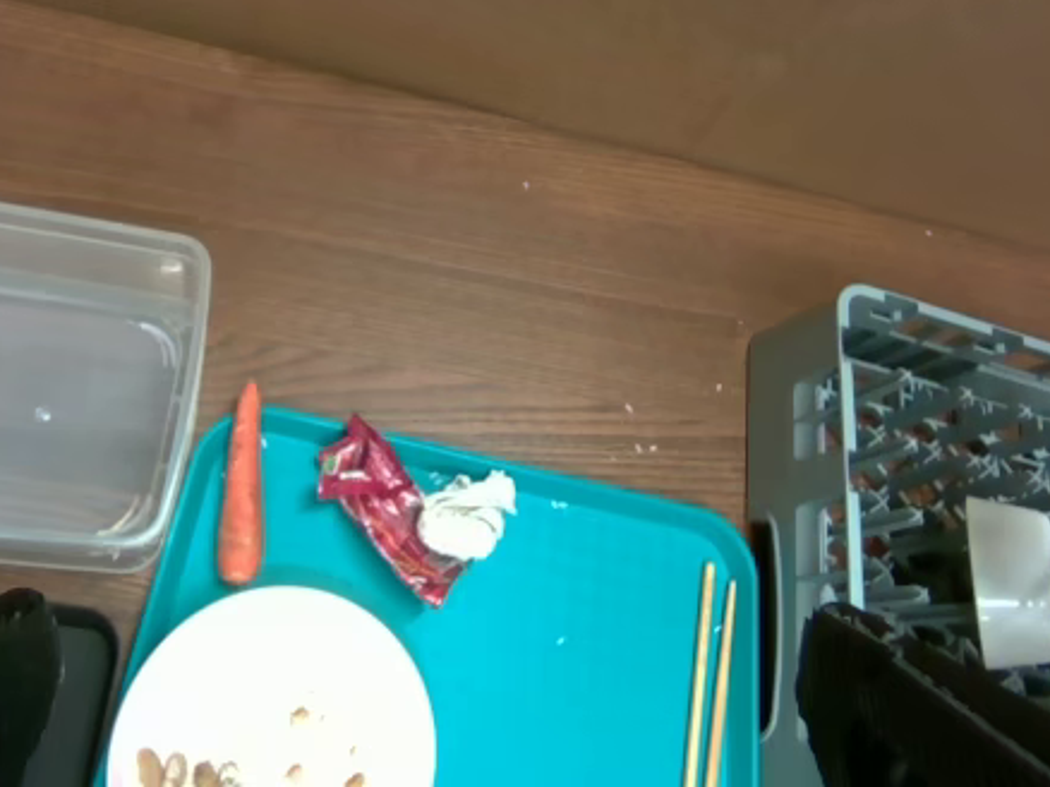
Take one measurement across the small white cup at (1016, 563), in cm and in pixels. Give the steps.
Real size ≈ 10.3 cm
Opposite edges: (1009, 507), (1029, 664)
Size in pixels = √((1029 − 1009)² + (664 − 507)²) = 158 px
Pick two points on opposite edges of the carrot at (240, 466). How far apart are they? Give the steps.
Real size ≈ 11.8 cm
Opposite edges: (240, 397), (240, 584)
Size in pixels = 584 − 397 = 187 px
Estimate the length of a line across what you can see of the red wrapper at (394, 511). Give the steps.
Real size ≈ 11.8 cm
Opposite edges: (332, 447), (457, 576)
Size in pixels = √((457 − 332)² + (576 − 447)²) = 180 px
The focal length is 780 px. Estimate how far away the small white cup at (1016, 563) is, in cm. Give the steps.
Distance = focal length × real size ÷ size in pixels = 780 × 10.3 ÷ 158 = 50.8 cm
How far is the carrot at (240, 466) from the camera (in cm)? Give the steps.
Distance = focal length × real size ÷ size in pixels = 780 × 11.8 ÷ 187 = 49.2 cm
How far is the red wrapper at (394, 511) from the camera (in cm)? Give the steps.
Distance = focal length × real size ÷ size in pixels = 780 × 11.8 ÷ 180 = 51.1 cm
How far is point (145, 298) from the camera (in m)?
0.534
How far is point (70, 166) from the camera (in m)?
0.576
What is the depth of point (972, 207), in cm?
74.6
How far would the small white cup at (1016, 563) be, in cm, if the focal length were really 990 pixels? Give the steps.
Distance = focal length × real size ÷ size in pixels = 990 × 10.3 ÷ 158 = 64.5 cm
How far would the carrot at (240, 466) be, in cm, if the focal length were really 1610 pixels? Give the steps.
Distance = focal length × real size ÷ size in pixels = 1610 × 11.8 ÷ 187 = 101.6 cm
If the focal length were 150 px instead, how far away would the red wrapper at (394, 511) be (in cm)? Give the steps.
Distance = focal length × real size ÷ size in pixels = 150 × 11.8 ÷ 180 = 9.8 cm
